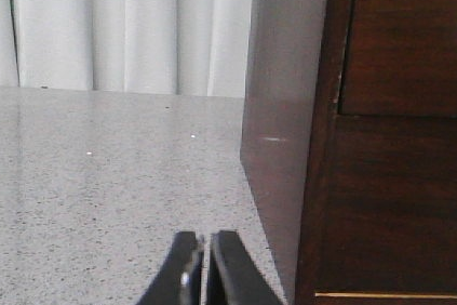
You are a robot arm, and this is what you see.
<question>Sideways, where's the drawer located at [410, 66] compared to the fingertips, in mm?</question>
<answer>101mm right</answer>
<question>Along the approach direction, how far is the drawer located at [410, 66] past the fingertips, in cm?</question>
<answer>15.5cm</answer>
